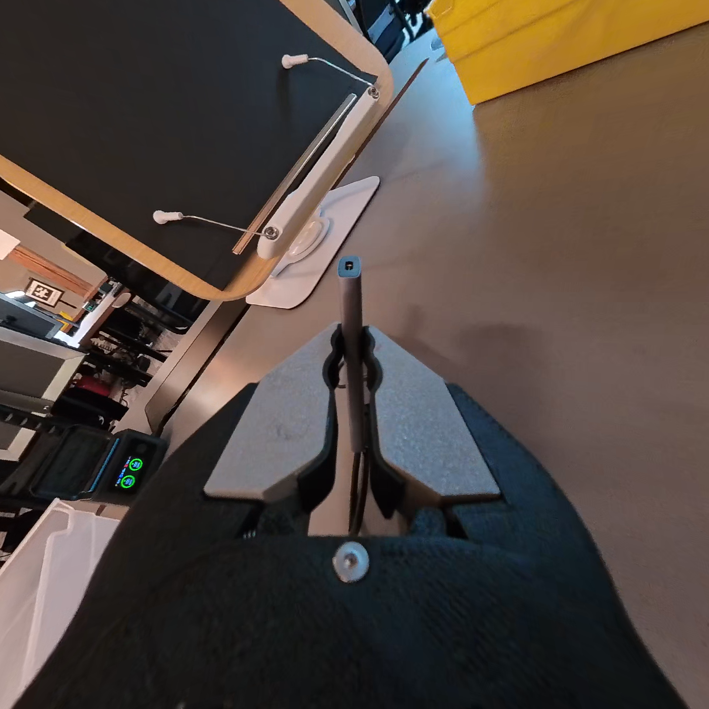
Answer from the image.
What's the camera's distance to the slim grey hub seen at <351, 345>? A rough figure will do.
About 0.13 m

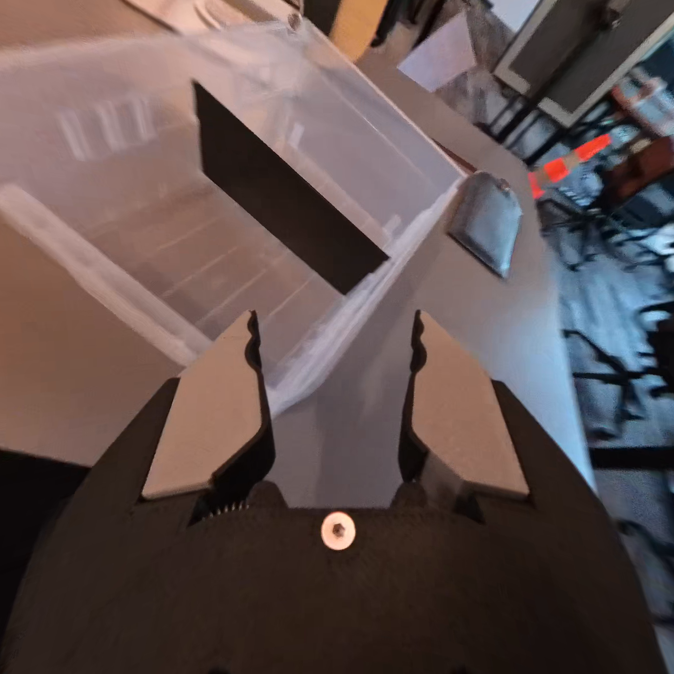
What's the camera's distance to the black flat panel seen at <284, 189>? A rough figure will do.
About 0.23 m

